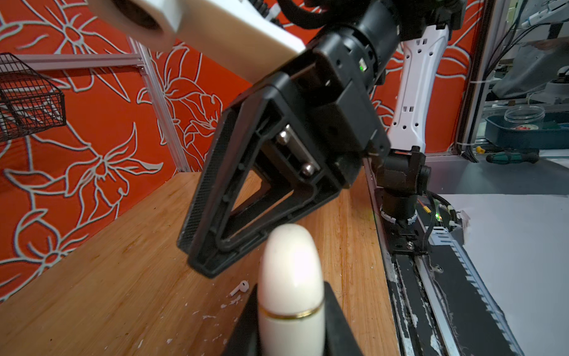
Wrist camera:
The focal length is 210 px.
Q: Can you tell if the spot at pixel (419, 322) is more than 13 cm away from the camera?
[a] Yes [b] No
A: a
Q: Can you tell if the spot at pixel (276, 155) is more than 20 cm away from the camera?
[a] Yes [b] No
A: b
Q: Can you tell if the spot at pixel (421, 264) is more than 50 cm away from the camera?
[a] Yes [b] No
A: b
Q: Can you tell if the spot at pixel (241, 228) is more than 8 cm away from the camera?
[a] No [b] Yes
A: b
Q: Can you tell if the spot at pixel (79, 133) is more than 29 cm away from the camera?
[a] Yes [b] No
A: a
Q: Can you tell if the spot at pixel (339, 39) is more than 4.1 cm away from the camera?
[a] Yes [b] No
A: a
